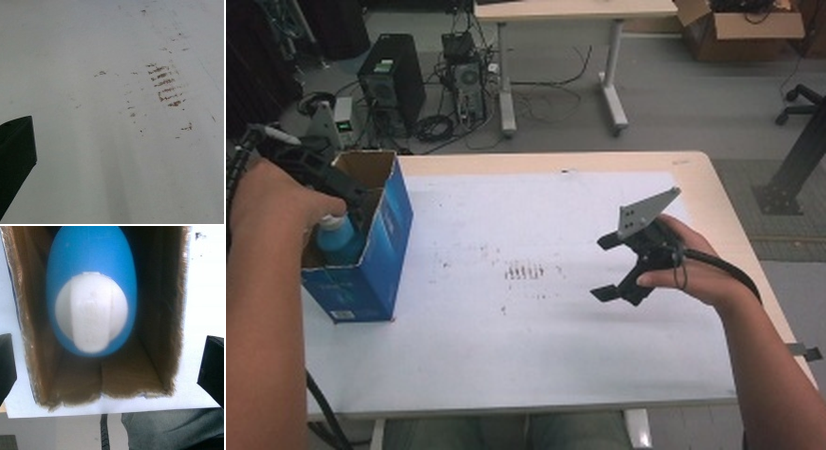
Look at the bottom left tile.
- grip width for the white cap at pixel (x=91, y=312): 3.1 centimeters
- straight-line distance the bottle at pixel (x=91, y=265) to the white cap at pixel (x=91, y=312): 2.3 centimeters
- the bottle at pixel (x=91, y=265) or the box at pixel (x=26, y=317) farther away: the box
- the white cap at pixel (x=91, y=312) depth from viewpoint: 8.7 centimeters
